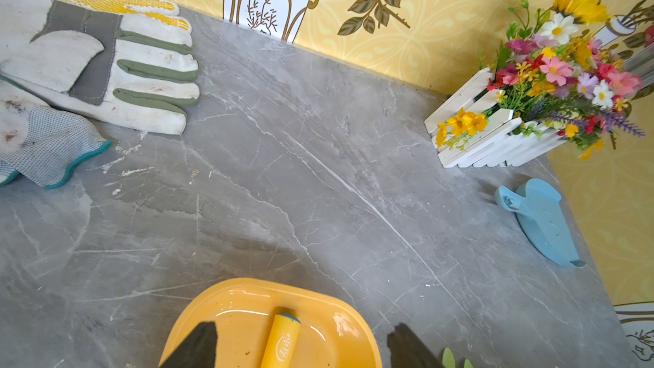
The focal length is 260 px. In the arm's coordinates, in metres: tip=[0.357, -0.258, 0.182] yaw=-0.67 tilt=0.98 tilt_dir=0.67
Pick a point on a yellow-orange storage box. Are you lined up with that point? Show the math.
Yellow-orange storage box: at (351, 352)
Going straight down, the gripper lands at: (235, 334)
Offset right in the image ≈ 0.102 m
Offset up in the image ≈ -0.014 m
Image right, in the arm's axes = (cos(yaw), sin(yaw)) = (cos(-0.67), sin(-0.67)) = (0.784, -0.621)
Image up, in the arm's axes = (-sin(yaw), cos(yaw)) = (0.621, 0.784)
Move = offset right · image right + offset up · image up = 0.102 · (0.784, -0.621) + (-0.014) · (0.621, 0.784) = (0.071, -0.074) m
Target = tip + move = (0.357, -0.258) + (0.071, -0.074) = (0.428, -0.332) m
Length of the move = √(0.071² + (-0.074)²) = 0.103 m
Lined up (within 0.02 m)? 0.103 ≥ 0.02, so no
